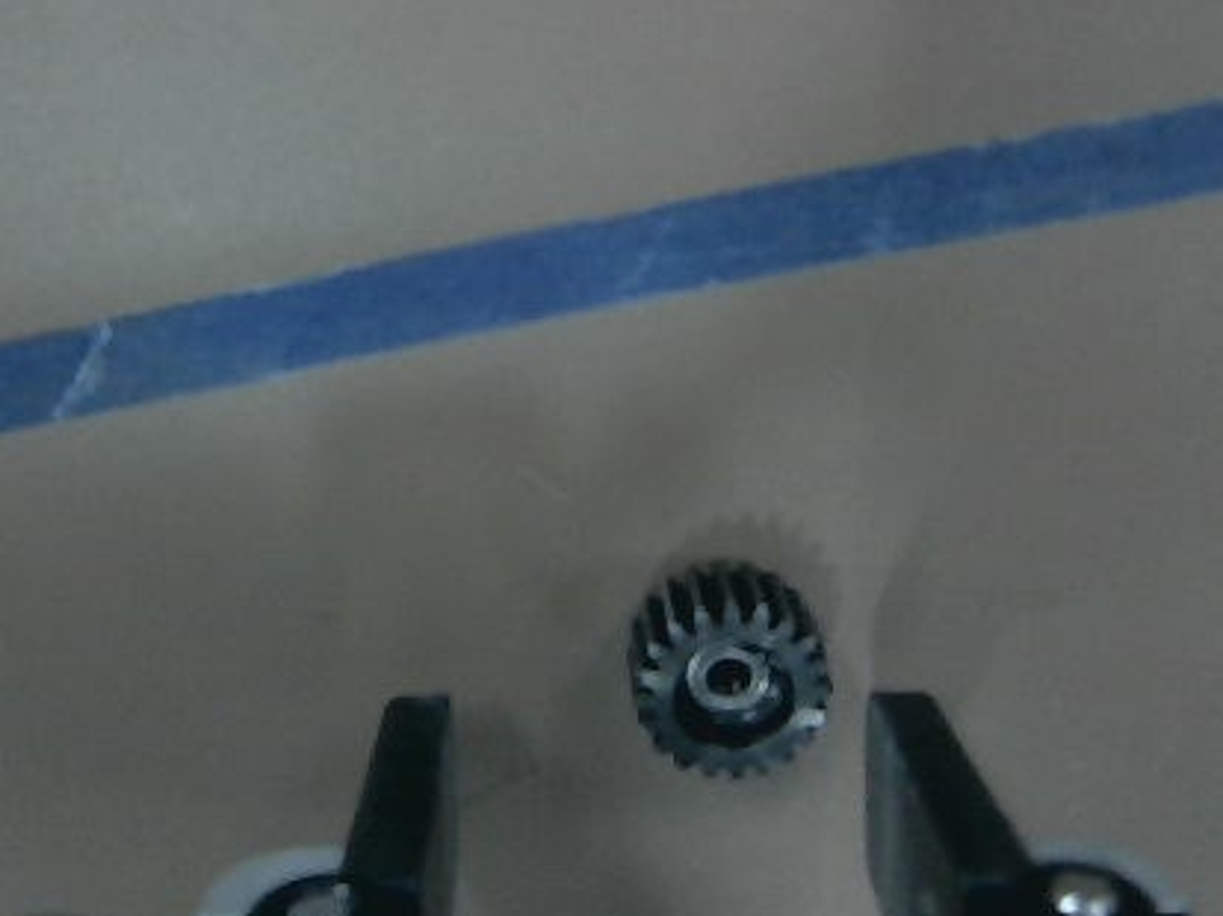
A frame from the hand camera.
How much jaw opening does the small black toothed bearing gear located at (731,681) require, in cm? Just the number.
2.2
